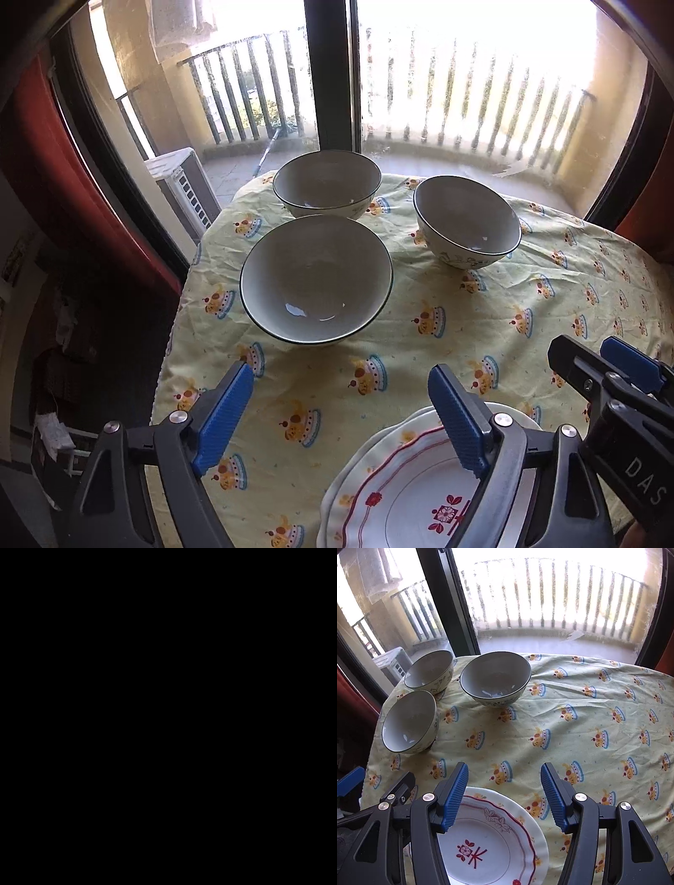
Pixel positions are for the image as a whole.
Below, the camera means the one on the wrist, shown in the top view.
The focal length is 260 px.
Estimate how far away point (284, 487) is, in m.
0.181
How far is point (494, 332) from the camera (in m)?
0.240
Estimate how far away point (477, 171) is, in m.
1.580
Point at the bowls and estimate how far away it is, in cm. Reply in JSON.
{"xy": [316, 278], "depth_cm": 25.1}
